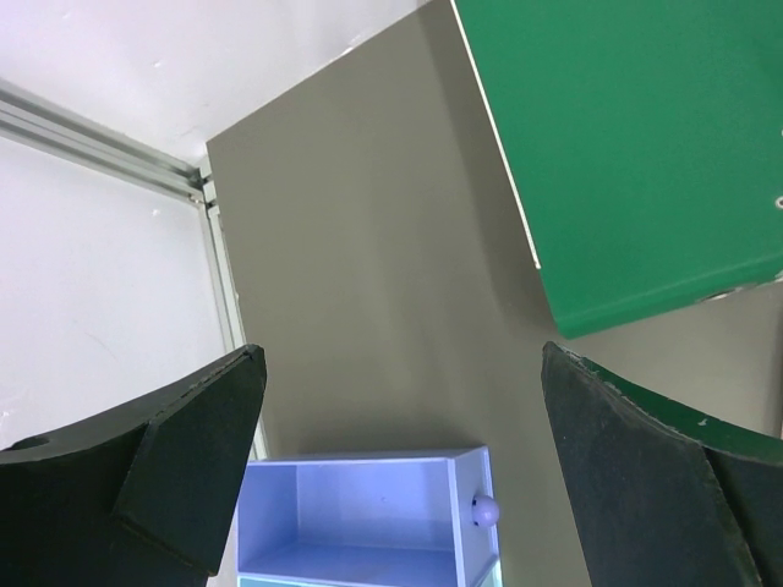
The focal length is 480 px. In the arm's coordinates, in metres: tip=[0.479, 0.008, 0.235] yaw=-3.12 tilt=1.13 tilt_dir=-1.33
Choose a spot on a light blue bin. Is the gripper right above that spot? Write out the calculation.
Light blue bin: at (357, 520)
Going straight down, the gripper lands at: (529, 377)
Gap right in the image ~ -0.134 m
Gap up in the image ~ -0.106 m
Image right, in the arm's axes = (cos(yaw), sin(yaw)) = (cos(-3.12), sin(-3.12)) = (-1.000, -0.022)
Image up, in the arm's axes = (-sin(yaw), cos(yaw)) = (0.022, -1.000)
Move = gap right * image right + gap up * image up = -0.134 * (-1.000, -0.022) + (-0.106) * (0.022, -1.000) = (0.132, 0.109) m
Goal = tip + move = (0.479, 0.008) + (0.132, 0.109) = (0.611, 0.117) m
Length of the move = sqrt(0.132**2 + 0.109**2) = 0.171 m
Lined up (within 0.02 m)? 0.171 >= 0.02, so no
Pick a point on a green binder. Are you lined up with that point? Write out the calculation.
Green binder: at (638, 110)
Going straight down, the gripper lands at: (529, 377)
Gap right in the image ~ 0.081 m
Gap up in the image ~ 0.134 m
Image right, in the arm's axes = (cos(yaw), sin(yaw)) = (cos(-3.12), sin(-3.12)) = (-1.000, -0.022)
Image up, in the arm's axes = (-sin(yaw), cos(yaw)) = (0.022, -1.000)
Move = gap right * image right + gap up * image up = 0.081 * (-1.000, -0.022) + 0.134 * (0.022, -1.000) = (-0.078, -0.136) m
Goal = tip + move = (0.479, 0.008) + (-0.078, -0.136) = (0.401, -0.128) m
Length of the move = sqrt((-0.078)**2 + (-0.136)**2) = 0.157 m
Lined up (within 0.02 m)? 0.157 >= 0.02, so no
